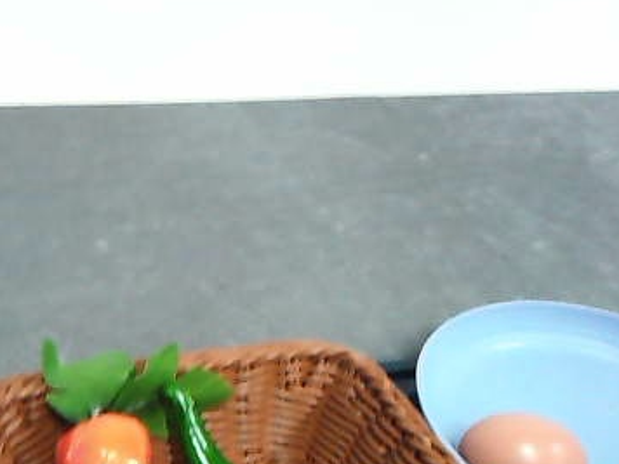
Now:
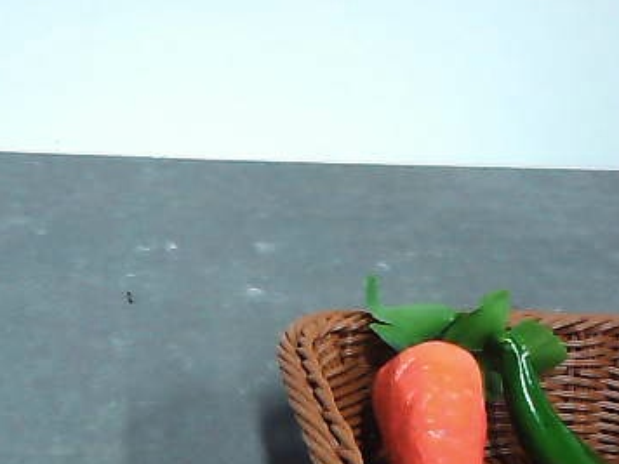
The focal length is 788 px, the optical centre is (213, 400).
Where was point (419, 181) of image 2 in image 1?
[145, 125]
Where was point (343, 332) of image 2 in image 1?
[25, 399]
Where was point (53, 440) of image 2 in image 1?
out of view
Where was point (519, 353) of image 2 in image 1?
[186, 405]
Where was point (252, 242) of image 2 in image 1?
out of view
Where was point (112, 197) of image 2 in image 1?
out of view
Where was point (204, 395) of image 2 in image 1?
out of view
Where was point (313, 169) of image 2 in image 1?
[36, 114]
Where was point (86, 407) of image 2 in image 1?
out of view
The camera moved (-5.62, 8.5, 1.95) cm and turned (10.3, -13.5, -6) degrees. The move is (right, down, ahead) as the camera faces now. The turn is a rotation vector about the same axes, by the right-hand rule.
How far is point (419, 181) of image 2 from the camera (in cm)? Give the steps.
In image 1: (145, 125)
Lens distortion: small
Without the rotation = (145, 125) rotated by (-10.3, 13.5, 6) degrees = (352, 279)
Disparity in y = 279 − 181 = 98 px
Pixels from centre = 279 − 400 = -121 px
Depth = (focal length × move down − pixels from centre × move ahead) ÷ disparity = (788 × 8.5 − (-121) × 1.95) ÷ 98 = (6698 − (-235.95)) ÷ 98 = 6933.95 ÷ 98 = 70.8 cm
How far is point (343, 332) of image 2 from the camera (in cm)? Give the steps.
In image 1: (25, 399)
Lens distortion: small
Without the rotation = (25, 399) rotated by (-10.3, 13.5, 6) degrees = (207, 531)
Disparity in y = 531 − 332 = 199 px
Pixels from centre = 531 − 400 = 131 px
Depth = (focal length × move down − pixels from centre × move ahead) ÷ disparity = (788 × 8.5 − 131 × 1.95) ÷ 199 = (6698 − 255.45) ÷ 199 = 6442.55 ÷ 199 = 32.4 cm
